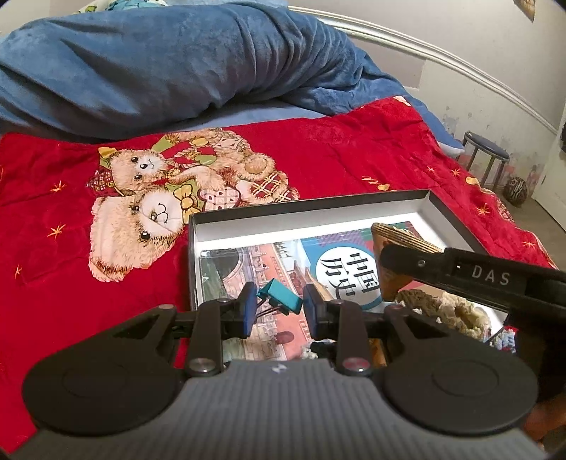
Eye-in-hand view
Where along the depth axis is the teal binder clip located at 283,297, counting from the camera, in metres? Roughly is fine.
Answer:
0.15 m
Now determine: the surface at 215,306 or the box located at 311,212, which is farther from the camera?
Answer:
the box located at 311,212
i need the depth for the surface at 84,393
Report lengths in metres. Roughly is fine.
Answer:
0.04 m
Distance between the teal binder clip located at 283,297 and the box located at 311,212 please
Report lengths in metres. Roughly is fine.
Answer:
0.15 m
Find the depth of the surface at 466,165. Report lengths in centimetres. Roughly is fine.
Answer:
135 cm
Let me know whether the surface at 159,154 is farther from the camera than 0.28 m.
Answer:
yes
